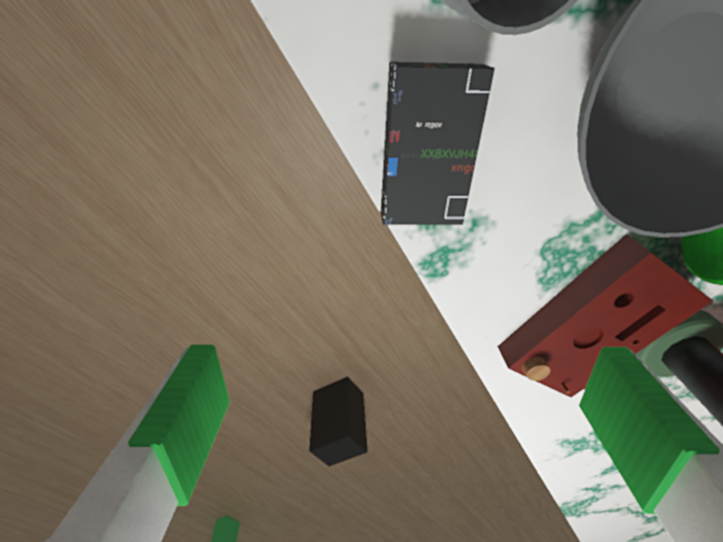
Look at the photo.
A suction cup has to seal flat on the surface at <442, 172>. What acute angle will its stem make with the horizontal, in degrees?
90
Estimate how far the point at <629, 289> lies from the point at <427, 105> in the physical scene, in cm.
25.2
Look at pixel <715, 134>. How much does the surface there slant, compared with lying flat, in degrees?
37
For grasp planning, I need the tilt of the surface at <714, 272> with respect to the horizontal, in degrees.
90
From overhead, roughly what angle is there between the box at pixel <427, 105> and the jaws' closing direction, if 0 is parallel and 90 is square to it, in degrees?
88
